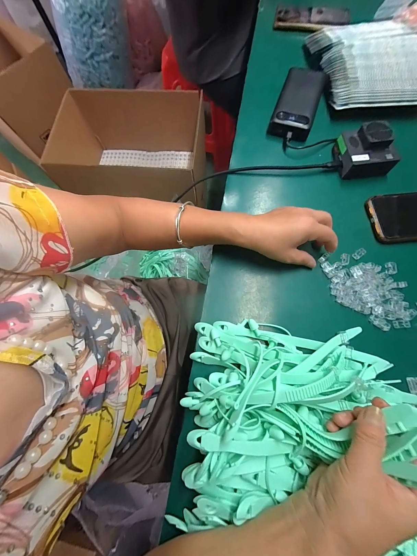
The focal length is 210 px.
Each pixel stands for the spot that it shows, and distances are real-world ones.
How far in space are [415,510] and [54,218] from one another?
1.216ft

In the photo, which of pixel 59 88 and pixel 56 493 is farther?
pixel 59 88

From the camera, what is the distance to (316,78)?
0.392 m

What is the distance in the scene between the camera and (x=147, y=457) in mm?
362

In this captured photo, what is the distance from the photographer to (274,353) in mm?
250

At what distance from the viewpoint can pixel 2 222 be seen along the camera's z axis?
6.02 inches

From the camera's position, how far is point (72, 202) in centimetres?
23.0

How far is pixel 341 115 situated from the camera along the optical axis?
0.384m

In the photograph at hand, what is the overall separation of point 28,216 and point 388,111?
560 mm

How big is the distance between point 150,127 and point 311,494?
3.759ft

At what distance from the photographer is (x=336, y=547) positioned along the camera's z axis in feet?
0.504

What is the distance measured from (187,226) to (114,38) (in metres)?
1.572

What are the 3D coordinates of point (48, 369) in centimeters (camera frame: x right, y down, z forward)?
(-13.7, 7.8, 18.1)

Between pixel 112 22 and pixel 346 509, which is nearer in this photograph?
pixel 346 509

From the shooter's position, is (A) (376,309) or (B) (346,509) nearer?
(B) (346,509)

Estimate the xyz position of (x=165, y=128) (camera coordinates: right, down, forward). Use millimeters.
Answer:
(-184, -639, 898)

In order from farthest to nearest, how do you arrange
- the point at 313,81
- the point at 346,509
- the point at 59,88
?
the point at 59,88, the point at 313,81, the point at 346,509

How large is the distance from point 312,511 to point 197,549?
0.113 metres

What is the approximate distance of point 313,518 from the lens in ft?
0.551

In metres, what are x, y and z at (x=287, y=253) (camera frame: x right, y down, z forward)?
(0.103, -0.032, 0.273)

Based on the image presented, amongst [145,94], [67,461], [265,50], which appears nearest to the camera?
[67,461]

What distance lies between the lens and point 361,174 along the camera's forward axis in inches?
13.70
